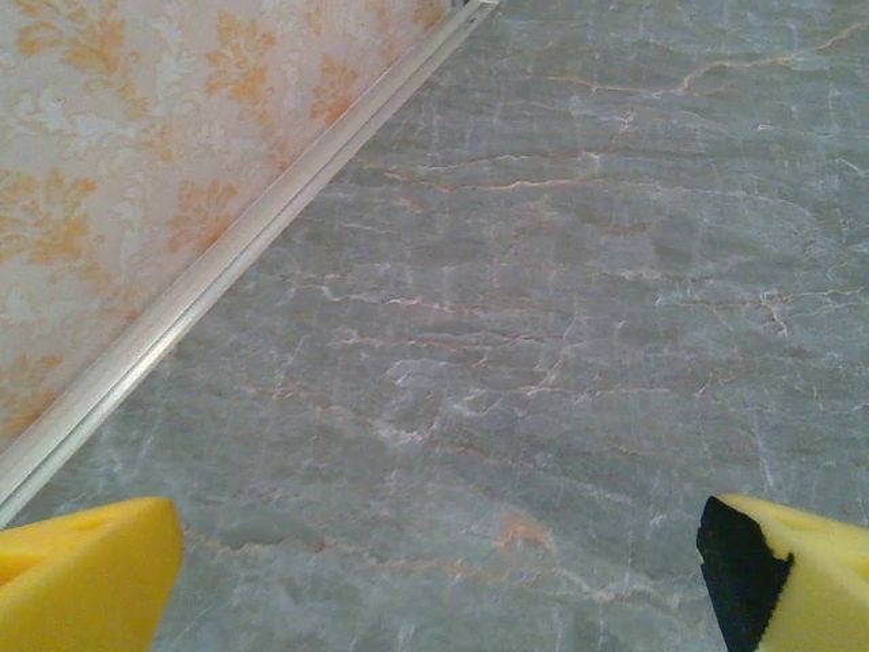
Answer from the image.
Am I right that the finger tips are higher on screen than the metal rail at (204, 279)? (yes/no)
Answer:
No.
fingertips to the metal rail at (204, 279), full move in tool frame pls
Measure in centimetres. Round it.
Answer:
The TCP reaches the metal rail at (204, 279) after a tool-frame translation of 11 centimetres to the left, 2 centimetres down and 18 centimetres forward.
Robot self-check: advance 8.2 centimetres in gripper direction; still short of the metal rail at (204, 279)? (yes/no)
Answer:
yes
